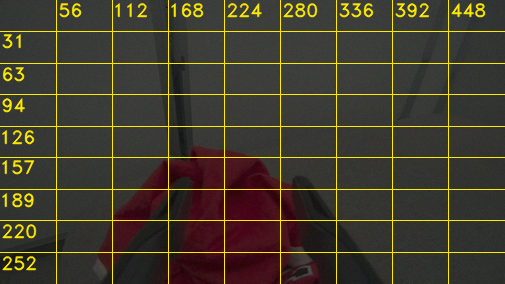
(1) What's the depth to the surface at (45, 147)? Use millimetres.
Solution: approx. 515 millimetres
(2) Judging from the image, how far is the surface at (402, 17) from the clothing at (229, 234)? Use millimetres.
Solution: approx. 1064 millimetres
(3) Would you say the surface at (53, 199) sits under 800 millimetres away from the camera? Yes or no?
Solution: yes
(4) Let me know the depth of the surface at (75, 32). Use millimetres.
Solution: approx. 454 millimetres
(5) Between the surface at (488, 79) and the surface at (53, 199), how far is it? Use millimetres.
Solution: approx. 1376 millimetres
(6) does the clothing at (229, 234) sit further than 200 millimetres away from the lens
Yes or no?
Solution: no
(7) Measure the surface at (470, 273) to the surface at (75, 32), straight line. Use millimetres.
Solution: approx. 672 millimetres
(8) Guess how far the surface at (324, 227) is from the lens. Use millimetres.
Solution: approx. 79 millimetres
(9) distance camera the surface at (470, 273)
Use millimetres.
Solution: approx. 230 millimetres
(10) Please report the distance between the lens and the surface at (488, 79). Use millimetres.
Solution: approx. 869 millimetres
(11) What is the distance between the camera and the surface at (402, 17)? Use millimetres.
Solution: approx. 901 millimetres
